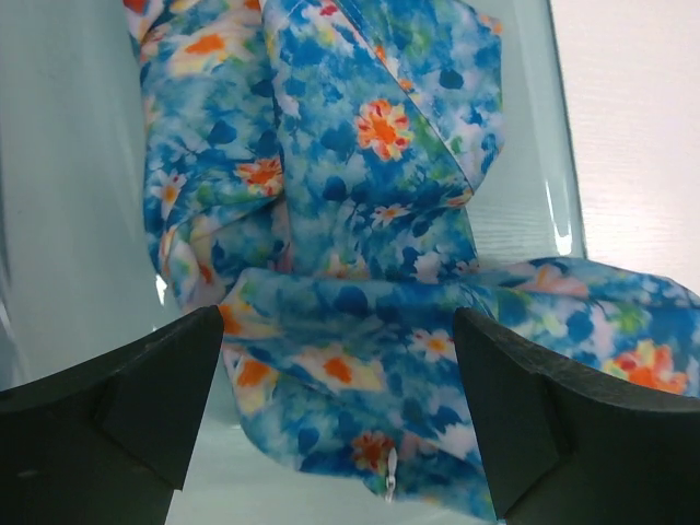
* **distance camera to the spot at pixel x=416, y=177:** 0.192 m.
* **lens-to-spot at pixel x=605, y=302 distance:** 0.163 m.
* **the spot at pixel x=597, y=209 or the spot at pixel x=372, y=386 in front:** The spot at pixel x=372, y=386.
